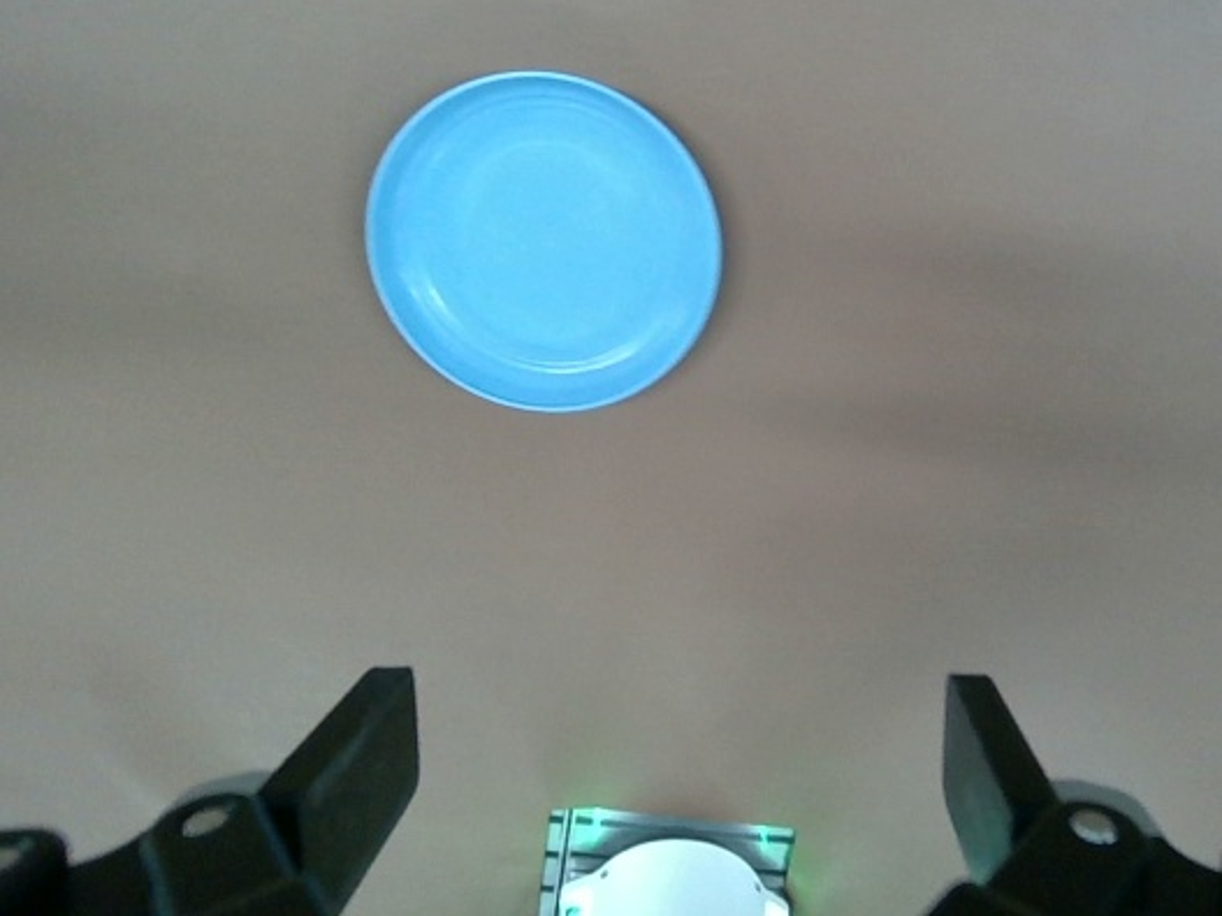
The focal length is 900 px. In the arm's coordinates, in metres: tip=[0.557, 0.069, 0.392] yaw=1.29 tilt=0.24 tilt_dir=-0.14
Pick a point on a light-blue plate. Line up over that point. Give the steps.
Light-blue plate: pixel (543, 233)
Going straight down, the gripper lands at: (699, 239)
Error right in the picture ≈ -0.091 m
Error up in the picture ≈ 0.003 m
Picture right, in the arm's axes = (cos(yaw), sin(yaw)) = (cos(1.29), sin(1.29)) = (0.277, 0.961)
Picture up, in the arm's axes = (-sin(yaw), cos(yaw)) = (-0.961, 0.277)
Move = error right * picture right + error up * picture up = -0.091 * (0.277, 0.961) + 0.003 * (-0.961, 0.277) = (-0.028, -0.087) m
Goal = tip + move = (0.557, 0.069) + (-0.028, -0.087) = (0.529, -0.018) m
Length of the move = sqrt((-0.028)^2 + (-0.087)^2) = 0.091 m
Already lined up (within 0.02 m)? 0.091 >= 0.02, so no
